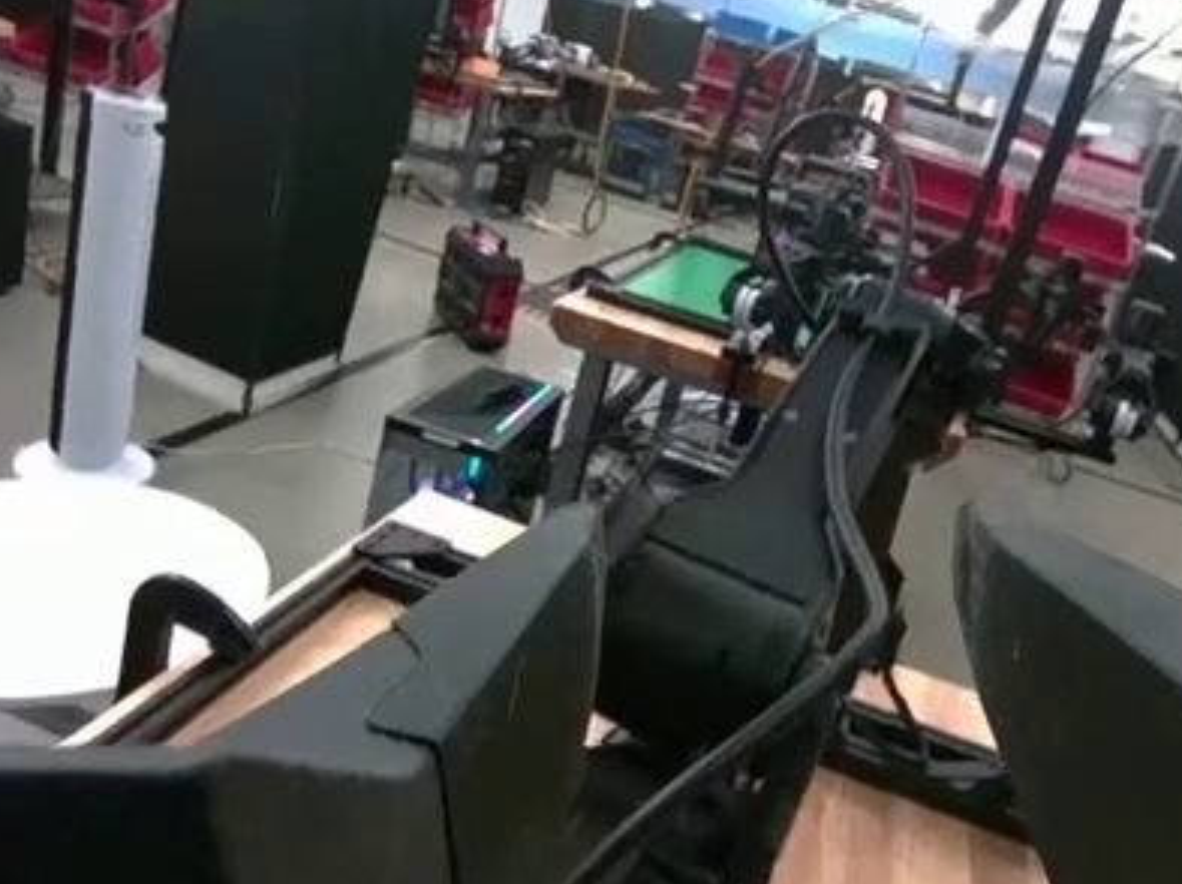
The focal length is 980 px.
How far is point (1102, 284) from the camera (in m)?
3.429
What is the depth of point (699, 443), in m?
2.932
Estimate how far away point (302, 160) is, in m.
2.977
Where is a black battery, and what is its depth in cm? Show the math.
Position in the image: (479, 272)
Edges: (466, 341), (490, 229)
Size in pixels = √((490 − 466)² + (341 − 229)²) = 115 px
Real size ≈ 49.6 cm
Depth = focal length × real size / size in pixels = 980 × 49.6 / 115 = 422.7 cm
